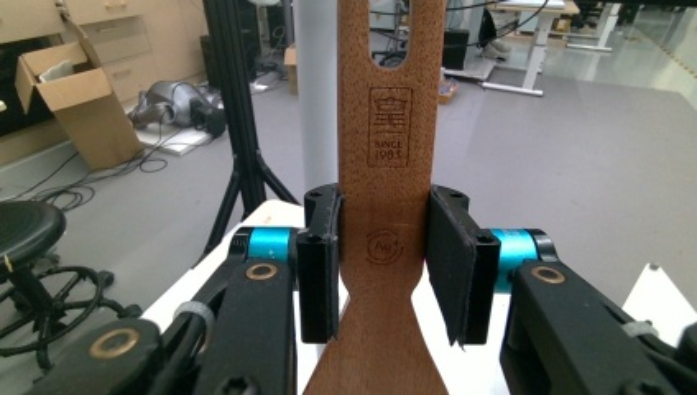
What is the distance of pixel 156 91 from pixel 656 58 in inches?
195.17

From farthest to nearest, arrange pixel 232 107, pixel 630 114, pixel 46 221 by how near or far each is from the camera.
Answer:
pixel 630 114, pixel 232 107, pixel 46 221

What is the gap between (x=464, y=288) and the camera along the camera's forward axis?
0.248 ft

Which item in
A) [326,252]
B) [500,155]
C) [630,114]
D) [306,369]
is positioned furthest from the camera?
[630,114]

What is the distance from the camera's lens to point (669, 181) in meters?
1.896

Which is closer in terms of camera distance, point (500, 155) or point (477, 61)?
point (500, 155)

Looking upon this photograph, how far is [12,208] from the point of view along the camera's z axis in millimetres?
999

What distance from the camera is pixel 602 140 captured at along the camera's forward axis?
228.1cm

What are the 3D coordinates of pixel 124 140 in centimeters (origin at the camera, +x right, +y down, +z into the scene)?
(-125.9, -31.8, 198.7)

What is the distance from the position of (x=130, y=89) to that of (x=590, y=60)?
14.614ft

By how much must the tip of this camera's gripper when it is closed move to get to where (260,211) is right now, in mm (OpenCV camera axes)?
(-185, 20, 598)

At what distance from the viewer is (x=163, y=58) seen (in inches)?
106.26

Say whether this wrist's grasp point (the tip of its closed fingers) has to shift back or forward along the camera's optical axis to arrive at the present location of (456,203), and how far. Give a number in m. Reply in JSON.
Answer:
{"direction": "back", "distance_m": 0.020}

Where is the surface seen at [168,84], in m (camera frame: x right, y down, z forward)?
(-1.149, -0.718, 2.262)

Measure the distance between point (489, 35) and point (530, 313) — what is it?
398.1 cm

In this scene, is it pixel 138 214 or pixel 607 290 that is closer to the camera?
pixel 607 290

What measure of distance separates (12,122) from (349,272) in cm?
272.3

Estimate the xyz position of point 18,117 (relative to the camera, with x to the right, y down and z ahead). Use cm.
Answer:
(-188.0, -45.5, 202.0)

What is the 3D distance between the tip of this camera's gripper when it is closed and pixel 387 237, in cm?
1.4

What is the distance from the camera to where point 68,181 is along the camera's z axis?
189.3 centimetres

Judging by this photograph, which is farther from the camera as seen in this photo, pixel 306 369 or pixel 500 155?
pixel 500 155

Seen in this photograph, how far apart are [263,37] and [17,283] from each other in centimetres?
304.7

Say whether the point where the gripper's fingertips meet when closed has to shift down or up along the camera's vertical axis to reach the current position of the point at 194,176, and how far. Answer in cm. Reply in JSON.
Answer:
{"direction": "up", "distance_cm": 11.9}

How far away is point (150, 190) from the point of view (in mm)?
1825

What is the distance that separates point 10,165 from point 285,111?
5.414 ft

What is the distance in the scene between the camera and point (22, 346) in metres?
0.977

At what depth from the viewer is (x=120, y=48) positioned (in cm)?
240.4
